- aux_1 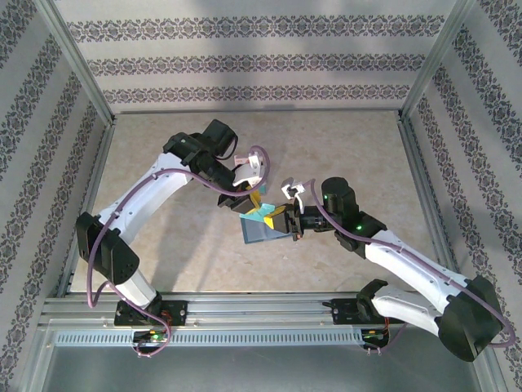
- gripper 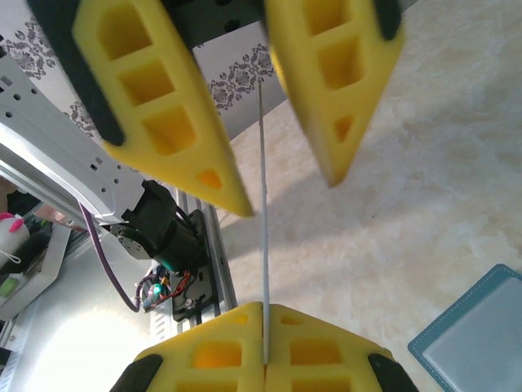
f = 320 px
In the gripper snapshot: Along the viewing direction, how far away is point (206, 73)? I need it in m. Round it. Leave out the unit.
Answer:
0.66
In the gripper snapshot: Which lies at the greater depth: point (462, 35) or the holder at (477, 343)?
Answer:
point (462, 35)
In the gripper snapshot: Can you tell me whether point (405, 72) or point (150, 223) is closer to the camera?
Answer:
point (150, 223)
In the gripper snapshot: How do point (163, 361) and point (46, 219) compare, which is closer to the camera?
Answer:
point (163, 361)
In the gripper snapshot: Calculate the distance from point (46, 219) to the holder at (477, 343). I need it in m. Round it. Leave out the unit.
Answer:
0.85
